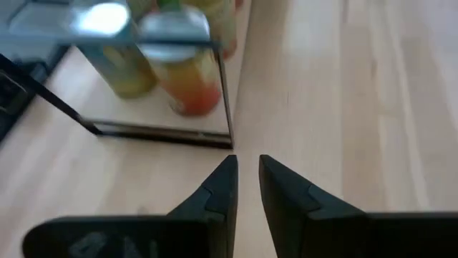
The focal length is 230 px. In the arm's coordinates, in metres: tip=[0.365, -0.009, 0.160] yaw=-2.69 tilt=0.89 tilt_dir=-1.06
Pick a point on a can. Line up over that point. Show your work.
Can: pixel (183, 64)
Going straight down, the gripper lands at: (249, 222)
Error right in the picture: about -0.053 m
Error up in the picture: about 0.108 m
Picture right, in the arm's axes = (cos(yaw), sin(yaw)) = (cos(-2.69), sin(-2.69)) = (-0.900, -0.436)
Picture up, in the arm's axes = (-sin(yaw), cos(yaw)) = (0.436, -0.900)
Move = error right * picture right + error up * picture up = -0.053 * (-0.900, -0.436) + 0.108 * (0.436, -0.900) = (0.095, -0.074) m
Goal = tip + move = (0.365, -0.009) + (0.095, -0.074) = (0.460, -0.083) m
Distance to move = sqrt(0.095^2 + (-0.074)^2) = 0.120 m
Lined up already (within 0.02 m)? 0.120 >= 0.02, so no
